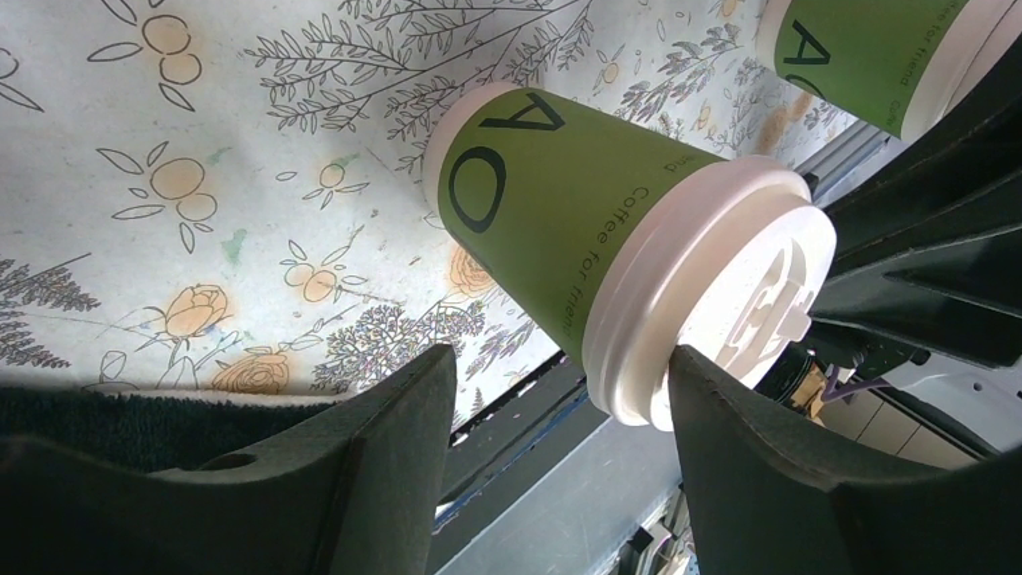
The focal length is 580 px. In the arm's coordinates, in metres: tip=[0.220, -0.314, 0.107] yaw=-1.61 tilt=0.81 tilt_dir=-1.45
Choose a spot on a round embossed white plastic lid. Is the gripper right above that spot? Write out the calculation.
Round embossed white plastic lid: at (721, 263)
Spot straight below the gripper: (563, 348)
Gap right in the picture ≈ 0.032 m
Gap up in the picture ≈ 0.023 m
Picture right, in the arm's axes = (cos(yaw), sin(yaw)) = (cos(-1.61), sin(-1.61)) = (-0.039, -0.999)
Picture up, in the arm's axes = (-sin(yaw), cos(yaw)) = (0.999, -0.039)
Move = gap right * picture right + gap up * picture up = 0.032 * (-0.039, -0.999) + 0.023 * (0.999, -0.039) = (0.022, -0.033) m
New position = tip + move = (0.220, -0.314) + (0.022, -0.033) = (0.242, -0.347) m
Length of the move = sqrt(0.022^2 + (-0.033)^2) = 0.040 m
Lined up (within 0.02 m)? 0.040 >= 0.02, so no
